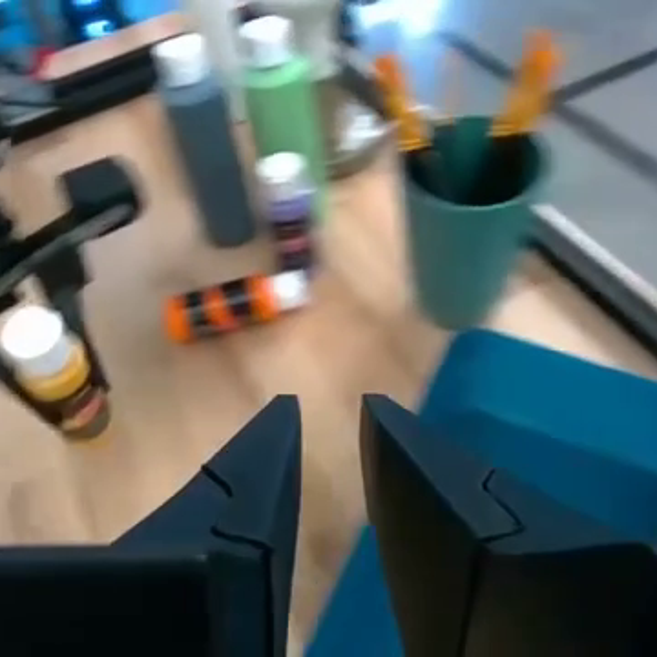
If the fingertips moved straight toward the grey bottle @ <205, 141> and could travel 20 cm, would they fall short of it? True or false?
true
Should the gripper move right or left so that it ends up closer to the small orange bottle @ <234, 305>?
left
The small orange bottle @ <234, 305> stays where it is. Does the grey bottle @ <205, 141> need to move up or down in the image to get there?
down
